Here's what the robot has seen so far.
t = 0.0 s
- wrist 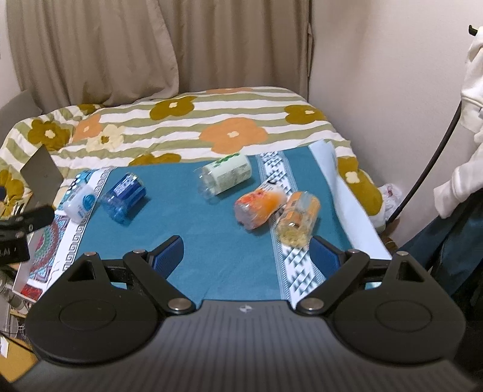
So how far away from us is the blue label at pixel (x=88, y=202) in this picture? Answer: Approximately 16.0 inches.
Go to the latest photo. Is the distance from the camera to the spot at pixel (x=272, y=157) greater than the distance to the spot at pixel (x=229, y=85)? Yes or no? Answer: no
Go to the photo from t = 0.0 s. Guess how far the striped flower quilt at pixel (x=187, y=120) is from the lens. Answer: Estimated at 41.8 inches.
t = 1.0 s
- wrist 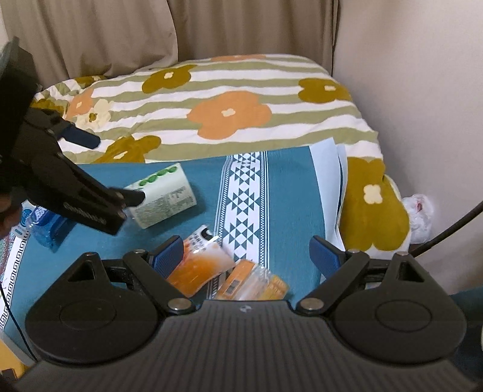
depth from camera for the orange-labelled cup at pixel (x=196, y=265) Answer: Its depth is about 8.2 inches.
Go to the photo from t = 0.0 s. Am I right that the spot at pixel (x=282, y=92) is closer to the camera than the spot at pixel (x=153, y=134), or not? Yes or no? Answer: no
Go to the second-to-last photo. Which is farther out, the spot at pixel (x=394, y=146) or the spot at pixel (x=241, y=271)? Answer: The farther one is the spot at pixel (x=394, y=146).
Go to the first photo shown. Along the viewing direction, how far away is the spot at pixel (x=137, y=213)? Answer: Its depth is about 16.8 inches.
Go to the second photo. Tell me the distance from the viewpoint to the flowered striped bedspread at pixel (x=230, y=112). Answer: The camera is 29.7 inches from the flowered striped bedspread at pixel (x=230, y=112).
